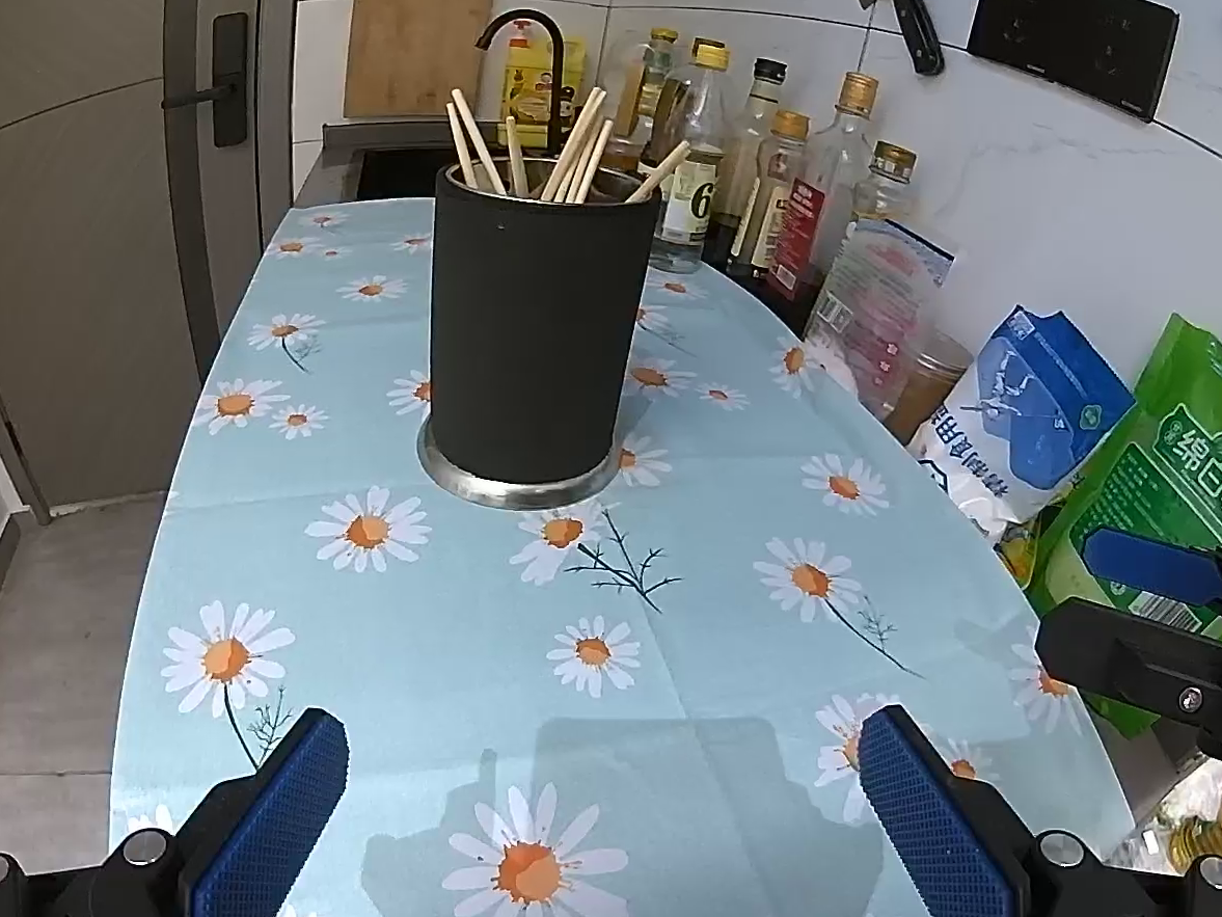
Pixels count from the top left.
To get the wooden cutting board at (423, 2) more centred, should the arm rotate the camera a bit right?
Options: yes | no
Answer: no
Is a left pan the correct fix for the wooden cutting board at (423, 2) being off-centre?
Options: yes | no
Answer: yes
